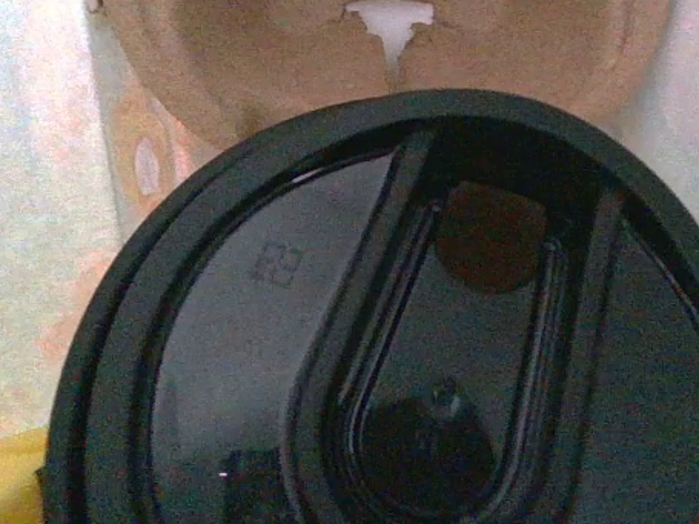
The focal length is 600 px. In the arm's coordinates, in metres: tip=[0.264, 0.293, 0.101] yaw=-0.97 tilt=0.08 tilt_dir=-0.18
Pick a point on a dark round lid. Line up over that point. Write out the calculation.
Dark round lid: pixel (423, 337)
Spot straight below the gripper: (402, 219)
Offset right in the picture ≈ 0.000 m
Offset up in the picture ≈ 0.022 m (measured in the arm's xy plane; from this camera angle, the point appears below the landing spot)
Picture right, in the arm's axes = (cos(yaw), sin(yaw)) = (cos(-0.97), sin(-0.97)) = (0.565, -0.825)
Picture up, in the arm's axes = (-sin(yaw), cos(yaw)) = (0.825, 0.565)
Move = offset right × picture right + offset up × picture up = 0.000 × (0.565, -0.825) + 0.022 × (0.825, 0.565) = (0.018, 0.012) m
New position = tip + move = (0.264, 0.293) + (0.018, 0.012) = (0.282, 0.305) m
Length of the move = √(0.018² + 0.012²) = 0.022 m
Lined up before moving (within 0.02 m)? 0.022 ≥ 0.02, so no
